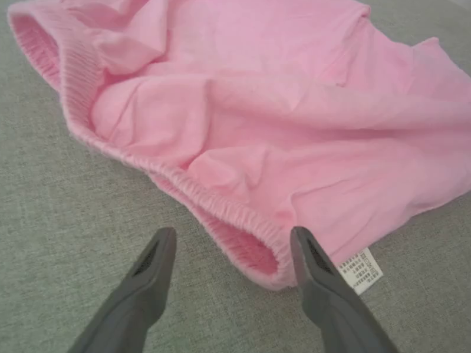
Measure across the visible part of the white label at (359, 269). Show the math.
True size ≈ 1.8 cm
Opposite edges: (351, 257), (370, 286)
Size in the image = √((370 − 351)² + (286 − 257)²) = 35 px
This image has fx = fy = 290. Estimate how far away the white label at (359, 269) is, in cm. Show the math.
Distance from the camera = focal length × true size / size in the image = 290 × 1.8 / 35 = 14.9 cm
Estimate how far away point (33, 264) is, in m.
0.125
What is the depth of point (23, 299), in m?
0.119
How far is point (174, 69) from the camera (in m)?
0.185
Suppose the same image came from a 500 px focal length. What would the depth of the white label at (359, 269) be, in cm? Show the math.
Distance from the camera = focal length × true size / size in the image = 500 × 1.8 / 35 = 25.7 cm
